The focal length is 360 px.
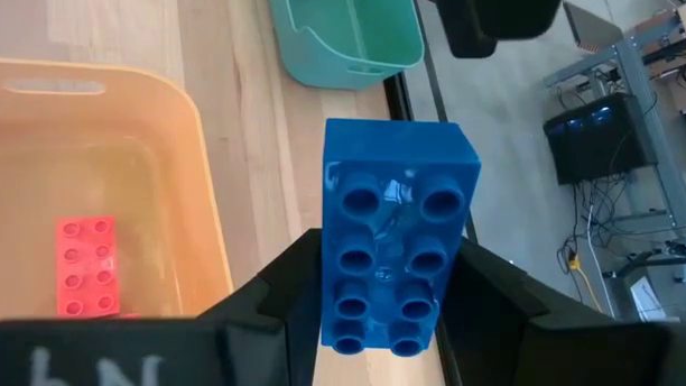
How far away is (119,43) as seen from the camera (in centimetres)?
29.5

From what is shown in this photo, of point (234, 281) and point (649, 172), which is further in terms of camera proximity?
point (649, 172)

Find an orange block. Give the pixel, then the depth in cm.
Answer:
(89,264), 23.1 cm

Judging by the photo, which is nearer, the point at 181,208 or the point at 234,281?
the point at 181,208

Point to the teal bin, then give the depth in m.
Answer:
(350, 36), 0.445 m

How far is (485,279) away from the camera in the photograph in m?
0.074

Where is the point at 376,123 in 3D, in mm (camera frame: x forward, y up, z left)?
(88, 17, -8)

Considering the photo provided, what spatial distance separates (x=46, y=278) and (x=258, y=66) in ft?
0.829

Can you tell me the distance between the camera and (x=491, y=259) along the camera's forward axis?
8.4 cm

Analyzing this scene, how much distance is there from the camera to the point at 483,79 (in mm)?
2341

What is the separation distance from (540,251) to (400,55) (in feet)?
7.500

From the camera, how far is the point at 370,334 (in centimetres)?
9.9

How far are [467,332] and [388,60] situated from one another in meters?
0.390

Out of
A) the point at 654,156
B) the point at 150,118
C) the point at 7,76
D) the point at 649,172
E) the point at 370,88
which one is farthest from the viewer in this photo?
the point at 649,172

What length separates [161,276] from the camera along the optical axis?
26.9 centimetres

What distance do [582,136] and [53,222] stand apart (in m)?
3.028

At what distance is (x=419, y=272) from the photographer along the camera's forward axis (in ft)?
0.279

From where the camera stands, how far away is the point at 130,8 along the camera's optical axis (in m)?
0.307

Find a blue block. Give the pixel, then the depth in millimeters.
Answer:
(395,244), 83 millimeters

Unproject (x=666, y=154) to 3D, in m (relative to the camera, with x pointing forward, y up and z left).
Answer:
(2.380, 0.257, -2.155)
